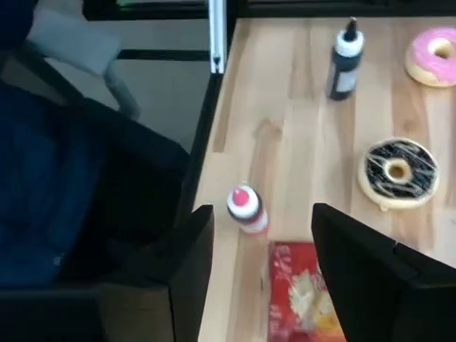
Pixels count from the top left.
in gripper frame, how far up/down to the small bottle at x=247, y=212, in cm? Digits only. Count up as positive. -7.9
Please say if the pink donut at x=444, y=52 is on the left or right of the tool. right
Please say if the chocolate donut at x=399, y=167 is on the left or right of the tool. right
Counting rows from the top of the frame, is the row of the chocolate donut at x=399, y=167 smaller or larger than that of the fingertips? smaller
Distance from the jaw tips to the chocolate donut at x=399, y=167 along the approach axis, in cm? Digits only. 22.1
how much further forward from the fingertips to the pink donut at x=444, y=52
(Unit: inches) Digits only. 12.4
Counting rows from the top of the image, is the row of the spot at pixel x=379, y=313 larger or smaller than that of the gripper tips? larger
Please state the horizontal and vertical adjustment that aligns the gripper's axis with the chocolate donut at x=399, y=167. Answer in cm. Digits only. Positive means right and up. (16.3, -6.2)
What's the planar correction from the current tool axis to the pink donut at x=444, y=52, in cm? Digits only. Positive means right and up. (24.3, 5.7)
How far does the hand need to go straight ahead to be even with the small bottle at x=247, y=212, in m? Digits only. 0.151
